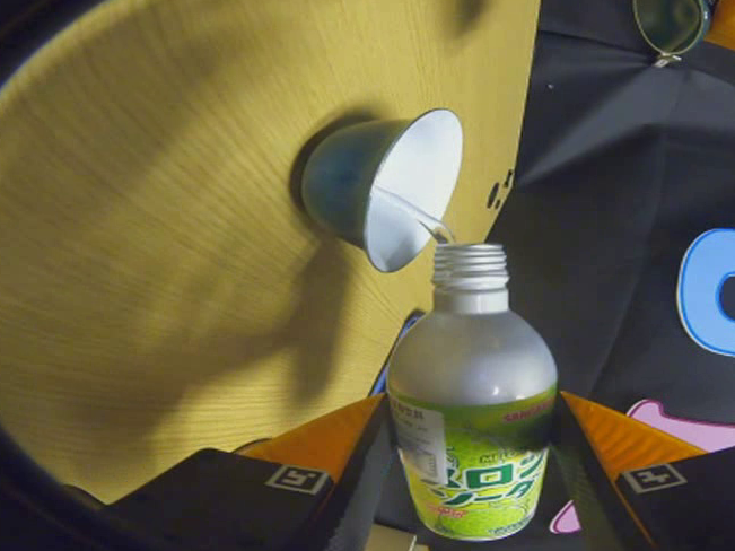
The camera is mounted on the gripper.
the point at (x=631, y=140) or the point at (x=703, y=296) nearer to camera
The point at (x=703, y=296) sits closer.
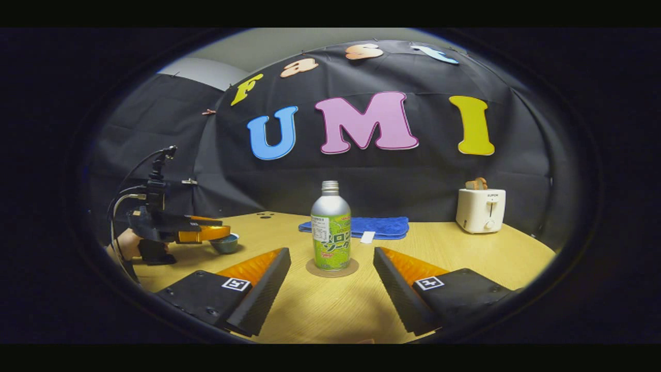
the point at (x=429, y=192) or the point at (x=295, y=307) nearer to camera
The point at (x=295, y=307) sits closer.
